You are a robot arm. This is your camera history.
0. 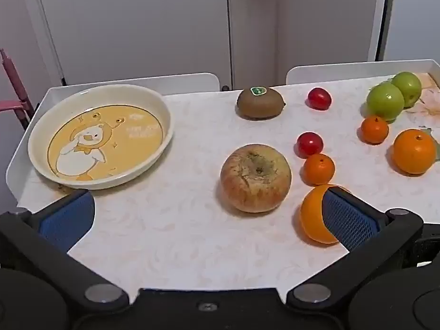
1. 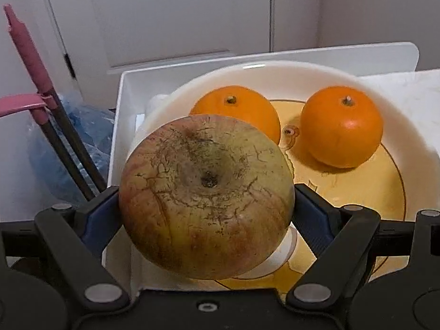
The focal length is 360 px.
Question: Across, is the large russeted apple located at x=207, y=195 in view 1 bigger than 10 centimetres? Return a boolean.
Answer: False

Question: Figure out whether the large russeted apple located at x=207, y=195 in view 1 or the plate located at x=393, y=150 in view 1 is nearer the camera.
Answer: The large russeted apple.

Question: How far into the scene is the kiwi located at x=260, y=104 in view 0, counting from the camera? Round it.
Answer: Approx. 46 centimetres.

